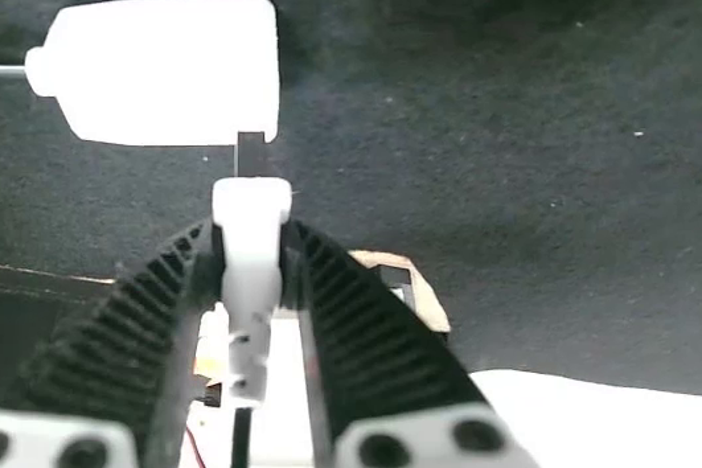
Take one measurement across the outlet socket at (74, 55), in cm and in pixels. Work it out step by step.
Actual size ≈ 2.9 cm
Edges: (74, 7), (74, 134)
Apparent size = 134 − 7 = 127 px
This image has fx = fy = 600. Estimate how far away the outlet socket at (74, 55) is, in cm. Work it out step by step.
Depth = focal length × actual size ÷ apparent size = 600 × 2.9 ÷ 127 = 13.7 cm
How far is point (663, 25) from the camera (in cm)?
13.4
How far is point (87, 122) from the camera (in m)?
0.137
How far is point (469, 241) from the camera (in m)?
0.206
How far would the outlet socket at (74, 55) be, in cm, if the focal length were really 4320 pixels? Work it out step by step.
Depth = focal length × actual size ÷ apparent size = 4320 × 2.9 ÷ 127 = 98.6 cm
